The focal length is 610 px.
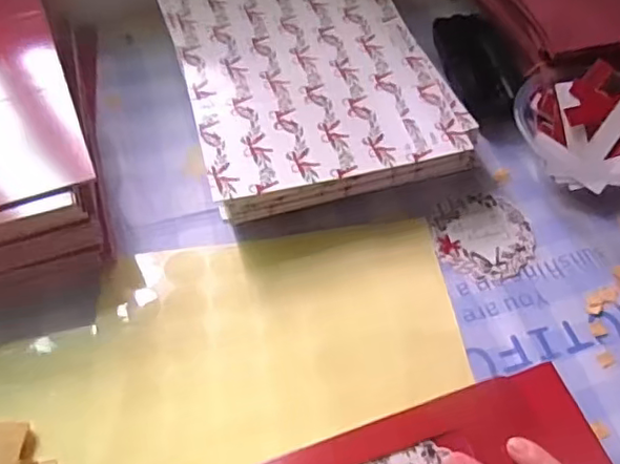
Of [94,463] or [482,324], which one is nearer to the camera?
[94,463]

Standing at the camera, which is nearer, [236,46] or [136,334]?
[136,334]

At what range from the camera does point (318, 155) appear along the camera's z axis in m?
0.42

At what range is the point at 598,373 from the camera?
34.1 cm

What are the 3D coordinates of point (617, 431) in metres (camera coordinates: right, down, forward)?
(0.175, 0.114, 0.320)

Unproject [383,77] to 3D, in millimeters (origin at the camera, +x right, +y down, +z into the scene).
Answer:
(56, -114, 463)

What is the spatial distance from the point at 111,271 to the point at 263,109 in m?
0.15

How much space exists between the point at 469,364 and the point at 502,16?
1.001ft

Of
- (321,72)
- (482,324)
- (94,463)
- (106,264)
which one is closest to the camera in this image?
(94,463)

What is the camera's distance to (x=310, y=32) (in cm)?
50.0

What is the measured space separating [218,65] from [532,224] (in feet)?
0.84

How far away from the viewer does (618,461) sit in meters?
0.31

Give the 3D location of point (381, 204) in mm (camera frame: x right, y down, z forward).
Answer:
(52, -19, 439)

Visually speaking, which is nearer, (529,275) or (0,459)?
(0,459)

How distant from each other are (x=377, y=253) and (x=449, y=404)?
0.12 metres

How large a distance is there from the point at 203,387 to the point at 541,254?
0.765 ft

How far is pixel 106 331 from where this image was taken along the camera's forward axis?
385 millimetres

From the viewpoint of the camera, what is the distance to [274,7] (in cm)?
52.2

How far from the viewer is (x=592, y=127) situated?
0.42m

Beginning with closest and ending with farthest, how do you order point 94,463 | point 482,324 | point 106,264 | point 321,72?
point 94,463 < point 482,324 < point 106,264 < point 321,72

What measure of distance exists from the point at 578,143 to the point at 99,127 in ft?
1.17

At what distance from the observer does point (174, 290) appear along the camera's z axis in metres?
0.40

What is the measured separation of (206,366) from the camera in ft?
1.20
